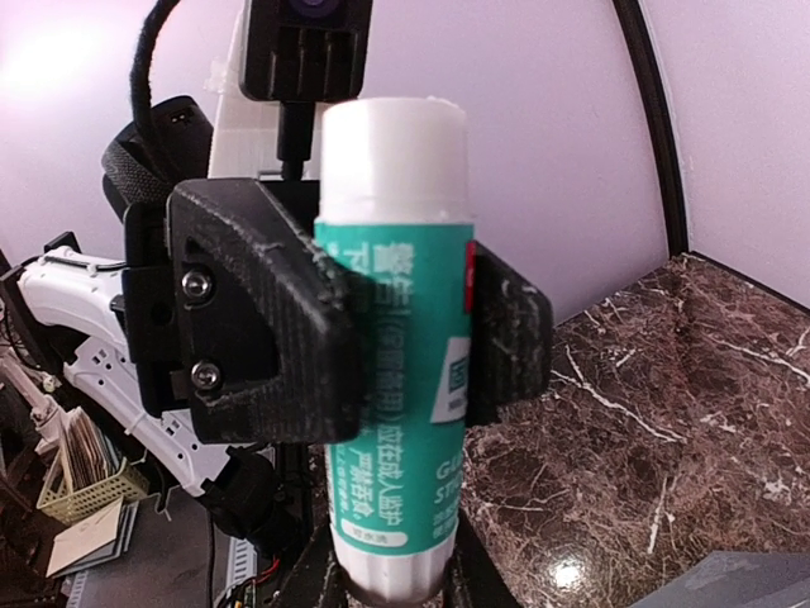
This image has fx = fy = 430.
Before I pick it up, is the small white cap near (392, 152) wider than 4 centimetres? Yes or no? No
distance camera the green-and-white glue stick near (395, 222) 5.4 centimetres.
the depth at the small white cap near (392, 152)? 5.2 centimetres, roughly.
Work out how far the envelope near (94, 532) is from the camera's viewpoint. Estimated at 56.5 centimetres.
